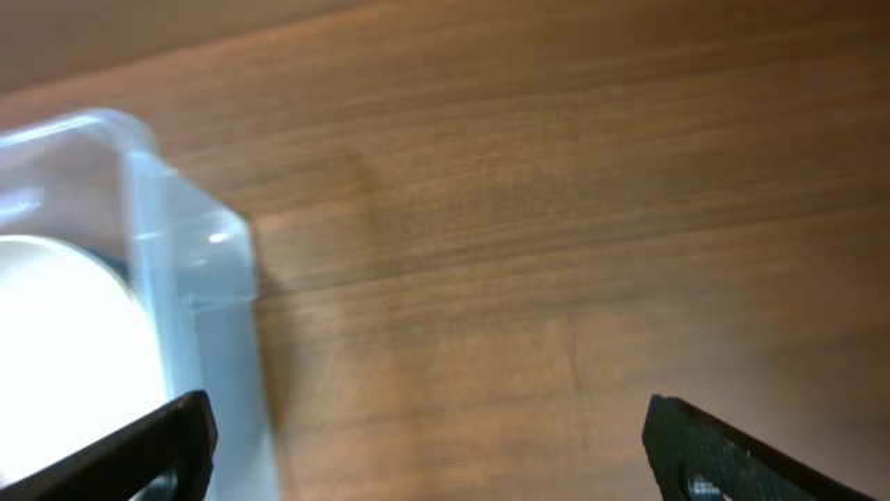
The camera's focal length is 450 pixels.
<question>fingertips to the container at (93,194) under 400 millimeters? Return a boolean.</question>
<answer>True</answer>
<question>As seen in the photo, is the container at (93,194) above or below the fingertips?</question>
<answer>Above</answer>
